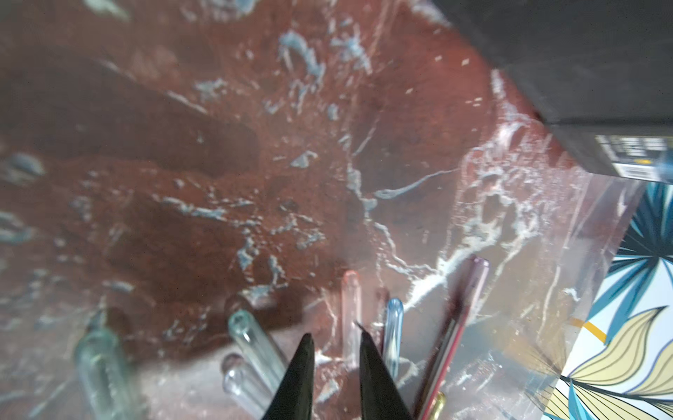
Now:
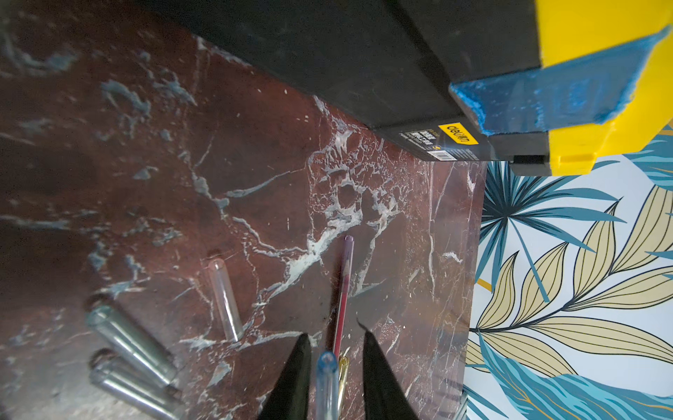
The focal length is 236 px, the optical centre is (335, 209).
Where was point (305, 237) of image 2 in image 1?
[437, 254]
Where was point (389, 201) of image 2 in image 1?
[531, 220]
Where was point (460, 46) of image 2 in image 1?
out of view
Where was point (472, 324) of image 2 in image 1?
[564, 372]
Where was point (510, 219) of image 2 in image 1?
[663, 262]
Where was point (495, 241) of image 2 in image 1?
[628, 283]
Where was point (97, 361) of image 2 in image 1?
[228, 365]
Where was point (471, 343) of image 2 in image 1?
[557, 393]
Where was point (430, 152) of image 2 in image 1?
[619, 165]
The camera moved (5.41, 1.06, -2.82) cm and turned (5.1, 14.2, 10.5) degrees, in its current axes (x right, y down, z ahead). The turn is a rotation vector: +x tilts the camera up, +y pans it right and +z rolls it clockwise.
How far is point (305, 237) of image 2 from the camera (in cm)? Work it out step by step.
In image 1: (437, 254)
Lens distortion: small
Corrected for the turn = (437, 254) rotated by (-5.1, -14.2, -10.5) degrees = (382, 259)
Shift in x = 382 - 305 = 77 px
Pixels from centre = 382 - 335 = 47 px
Depth = (focal length * move right - pixels from centre * move ahead) / shift = (236 * 5.41 - 47 * (-2.82)) / 77 = (1276.76 - (-132.54)) / 77 = 1409.3 / 77 = 18.3 cm
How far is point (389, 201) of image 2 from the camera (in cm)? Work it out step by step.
In image 1: (531, 220)
Lens distortion: small
Corrected for the turn = (531, 220) rotated by (-5.1, -14.2, -10.5) degrees = (449, 212)
Shift in x = 449 - 389 = 60 px
Pixels from centre = 449 - 335 = 114 px
Depth = (focal length * move right - pixels from centre * move ahead) / shift = (236 * 5.41 - 114 * (-2.82)) / 60 = (1276.76 - (-321.48)) / 60 = 1598.24 / 60 = 26.6 cm
